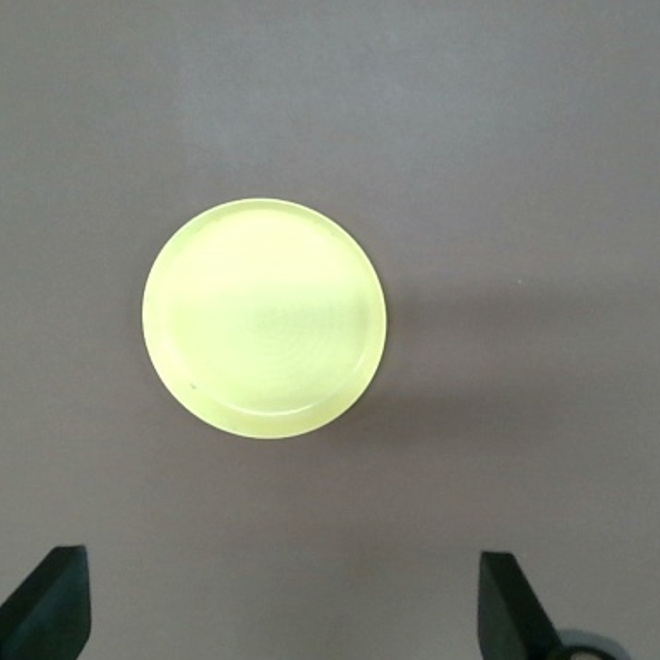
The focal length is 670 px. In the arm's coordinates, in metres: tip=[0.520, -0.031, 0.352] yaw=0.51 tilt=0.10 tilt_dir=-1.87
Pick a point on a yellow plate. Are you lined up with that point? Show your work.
Yellow plate: at (263, 299)
Where the gripper would land: (347, 316)
Gap right in the image ≈ -0.066 m
Gap up in the image ≈ 0.014 m
Image right, in the arm's axes = (cos(yaw), sin(yaw)) = (cos(0.51), sin(0.51)) = (0.873, 0.488)
Image up, in the arm's axes = (-sin(yaw), cos(yaw)) = (-0.488, 0.873)
Move = gap right × image right + gap up × image up = -0.066 × (0.873, 0.488) + 0.014 × (-0.488, 0.873) = (-0.064, -0.020) m
Target = tip + move = (0.520, -0.031) + (-0.064, -0.020) = (0.456, -0.051) m
Length of the move = √((-0.064)² + (-0.020)²) = 0.067 m
Lined up (within 0.02 m)? 0.067 ≥ 0.02, so no
